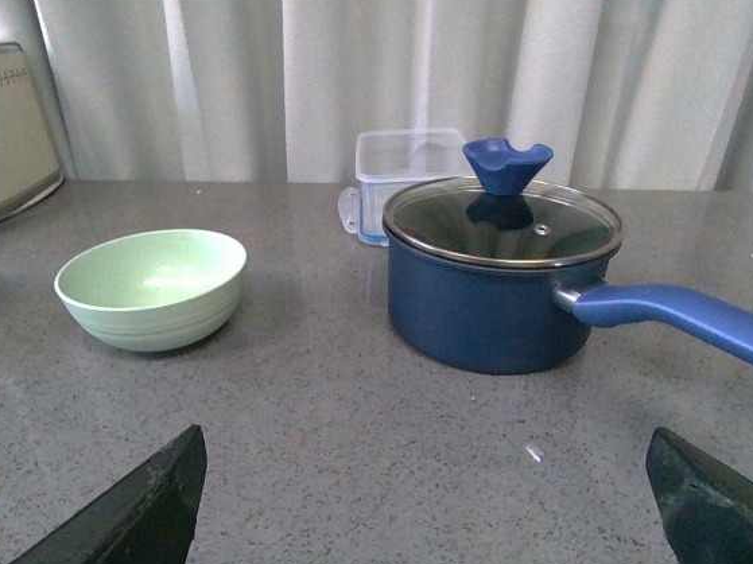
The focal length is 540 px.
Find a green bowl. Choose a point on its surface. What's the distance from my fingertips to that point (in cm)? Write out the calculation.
Where the fingertips would meet: at (414, 440), depth ≈ 10.0 cm
Green bowl: at (158, 290), depth ≈ 45.2 cm
Forward = object depth - fingertip depth = 45.2 - 10.0 = 35.2 cm
Right of the fingertips ≈ -18.9 cm
Down from the fingertips ≈ -4.8 cm
Total distance = √(forward² + right² + down²) = √(35.2² + (-18.9)² + (-4.8)²) = 40.2 cm
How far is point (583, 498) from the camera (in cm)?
28.3
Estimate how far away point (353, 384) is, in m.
0.37
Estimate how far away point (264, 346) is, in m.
0.41
